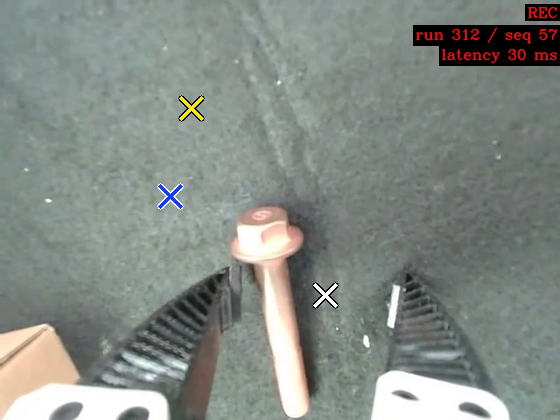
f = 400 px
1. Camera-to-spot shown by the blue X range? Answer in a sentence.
The estimated depth of the spot shown by the blue X from the camera is 14.0cm.
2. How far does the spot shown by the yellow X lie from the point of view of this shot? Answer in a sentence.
The image puts the spot shown by the yellow X at a depth of 12.7cm.
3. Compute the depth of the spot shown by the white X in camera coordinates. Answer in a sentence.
From where the picture was taken, the spot shown by the white X is about 14.3cm away.
